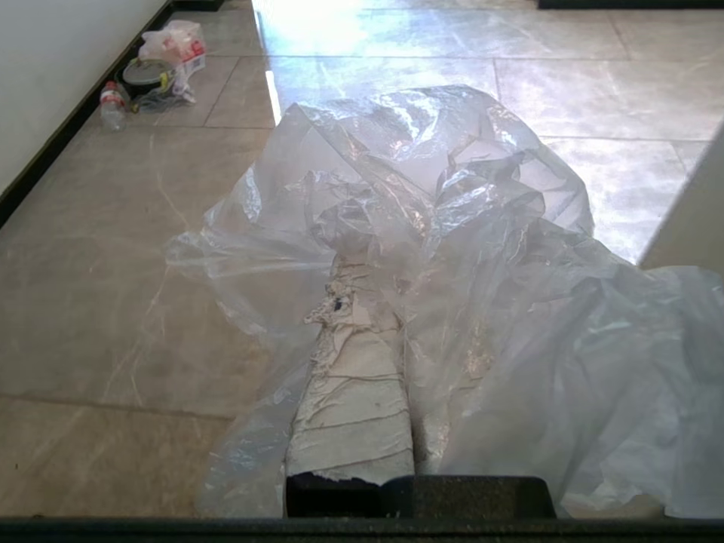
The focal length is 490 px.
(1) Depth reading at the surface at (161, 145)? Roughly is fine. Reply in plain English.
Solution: About 51 inches from the camera.
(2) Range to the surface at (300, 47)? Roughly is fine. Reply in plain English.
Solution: Depth: 65 inches.
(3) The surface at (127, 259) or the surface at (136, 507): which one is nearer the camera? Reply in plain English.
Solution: The surface at (136, 507), I think.
